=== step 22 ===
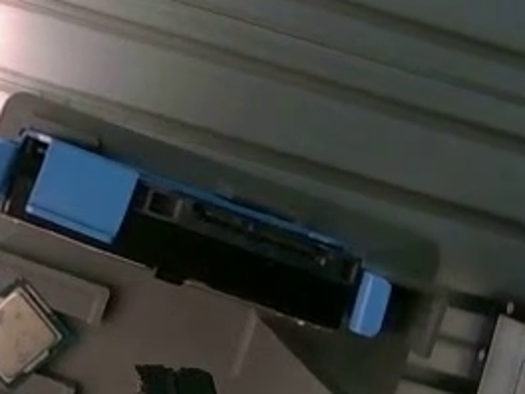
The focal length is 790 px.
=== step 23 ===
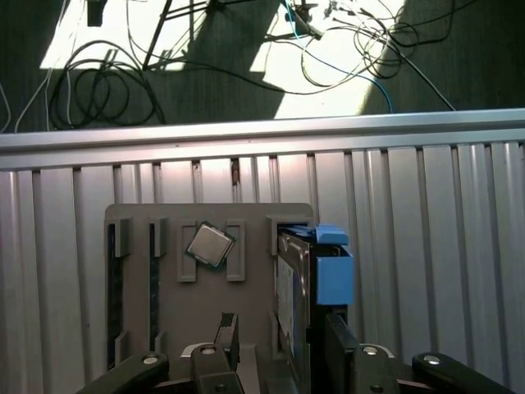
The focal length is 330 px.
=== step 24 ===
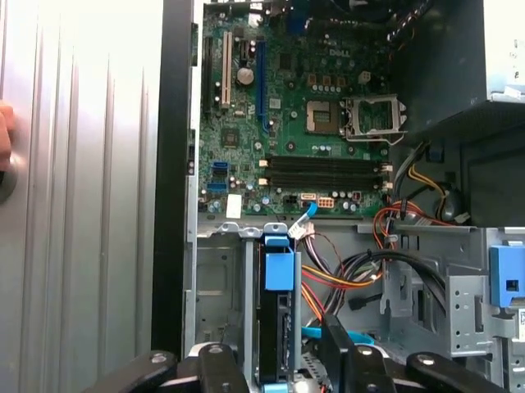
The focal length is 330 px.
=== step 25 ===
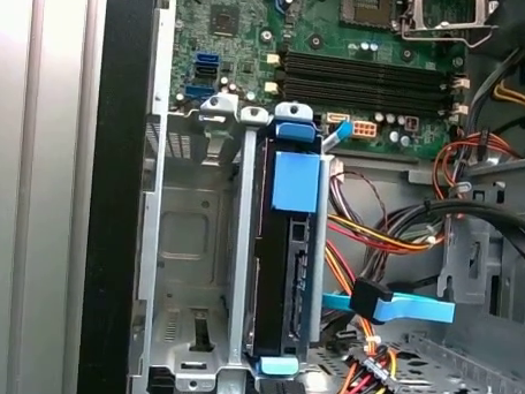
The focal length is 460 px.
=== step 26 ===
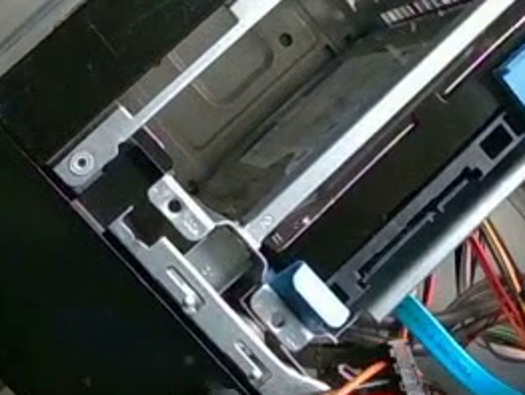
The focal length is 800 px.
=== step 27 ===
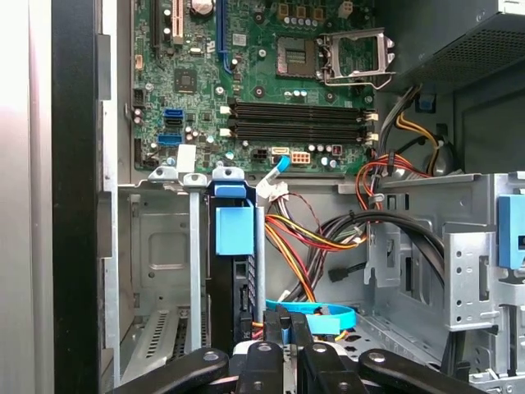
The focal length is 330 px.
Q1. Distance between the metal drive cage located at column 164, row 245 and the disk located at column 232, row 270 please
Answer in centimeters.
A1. 15.9 cm

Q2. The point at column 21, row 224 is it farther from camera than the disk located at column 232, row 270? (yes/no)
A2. yes

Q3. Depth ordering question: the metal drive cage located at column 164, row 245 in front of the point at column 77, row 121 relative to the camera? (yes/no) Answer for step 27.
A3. no

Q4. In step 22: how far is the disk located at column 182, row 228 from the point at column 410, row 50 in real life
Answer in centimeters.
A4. Best guess: 21.1 cm.

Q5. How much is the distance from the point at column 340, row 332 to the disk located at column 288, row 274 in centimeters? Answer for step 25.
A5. Just about 11.2 cm.

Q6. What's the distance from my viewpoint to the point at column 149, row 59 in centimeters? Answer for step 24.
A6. Maybe 38.5 cm.

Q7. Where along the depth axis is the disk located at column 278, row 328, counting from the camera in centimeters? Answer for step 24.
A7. 23.5 cm.

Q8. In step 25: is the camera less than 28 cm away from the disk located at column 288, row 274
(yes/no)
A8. yes

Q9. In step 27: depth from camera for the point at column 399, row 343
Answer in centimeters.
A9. Estimated at 25.2 cm.

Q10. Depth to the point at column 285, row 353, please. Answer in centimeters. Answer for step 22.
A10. The depth is 32.1 cm.

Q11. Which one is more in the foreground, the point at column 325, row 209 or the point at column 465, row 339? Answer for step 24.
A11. That's the point at column 465, row 339.

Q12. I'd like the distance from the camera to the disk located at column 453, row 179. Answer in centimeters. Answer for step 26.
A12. Roughly 20.0 cm.

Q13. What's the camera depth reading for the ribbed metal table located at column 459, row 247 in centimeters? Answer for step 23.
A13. Estimated at 34.9 cm.

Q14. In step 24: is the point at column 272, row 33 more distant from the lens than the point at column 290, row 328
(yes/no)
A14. yes

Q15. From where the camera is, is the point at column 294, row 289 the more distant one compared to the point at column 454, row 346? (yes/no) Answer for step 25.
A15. no

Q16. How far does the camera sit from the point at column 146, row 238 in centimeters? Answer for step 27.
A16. 31.7 cm, roughly.

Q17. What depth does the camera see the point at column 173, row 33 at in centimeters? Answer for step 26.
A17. Looks like 16.0 cm.

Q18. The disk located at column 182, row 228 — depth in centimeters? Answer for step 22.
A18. Somewhere near 22.2 cm.

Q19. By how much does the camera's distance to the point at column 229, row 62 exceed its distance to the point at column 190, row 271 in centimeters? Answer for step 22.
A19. About 15.4 cm further away.

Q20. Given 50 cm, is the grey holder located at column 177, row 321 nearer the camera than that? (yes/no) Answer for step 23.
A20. yes

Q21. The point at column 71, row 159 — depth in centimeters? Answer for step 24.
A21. About 36.5 cm from the camera.

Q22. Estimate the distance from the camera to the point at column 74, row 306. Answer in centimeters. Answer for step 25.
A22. The point at column 74, row 306 sits about 33.6 cm away.

